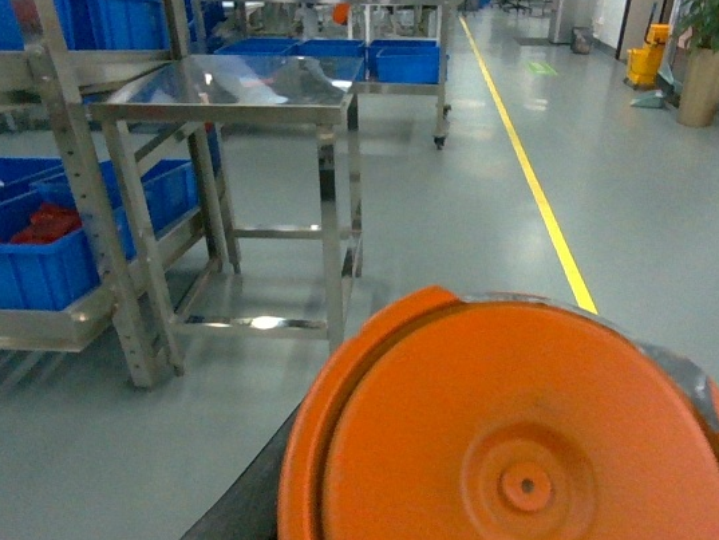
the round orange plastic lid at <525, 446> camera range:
0.07m.
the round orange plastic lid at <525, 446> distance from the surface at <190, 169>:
2.08m.
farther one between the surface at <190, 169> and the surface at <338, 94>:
The surface at <190, 169>.
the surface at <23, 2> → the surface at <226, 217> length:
1.01m.
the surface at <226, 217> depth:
1.97m.
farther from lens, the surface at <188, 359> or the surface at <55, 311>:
The surface at <188, 359>.
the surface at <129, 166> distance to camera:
1.27m.
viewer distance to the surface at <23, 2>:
1.02m.
